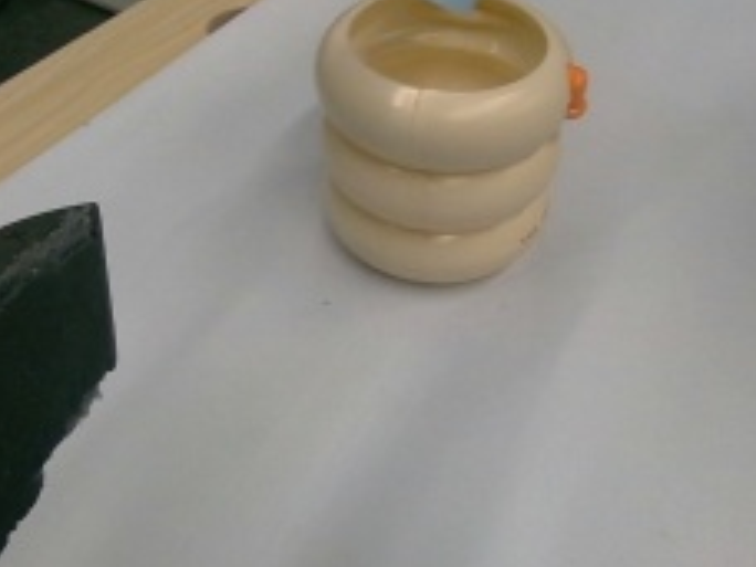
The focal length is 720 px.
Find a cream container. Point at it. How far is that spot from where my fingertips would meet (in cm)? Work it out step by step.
Where the fingertips would meet: pixel (459, 230), depth ≈ 11.4 cm
Cream container: pixel (479, 71), depth ≈ 31.5 cm
Ahead = object depth - fingertip depth = 31.5 - 11.4 = 20.1 cm
Right of the fingertips ≈ 2.6 cm
Down from the fingertips ≈ -5.6 cm
Total distance = √(ahead² + right² + down²) = √(20.1² + 2.6² + (-5.6)²) = 21.0 cm
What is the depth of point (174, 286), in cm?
31.5
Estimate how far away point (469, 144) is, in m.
0.259
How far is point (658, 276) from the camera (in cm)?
32.7
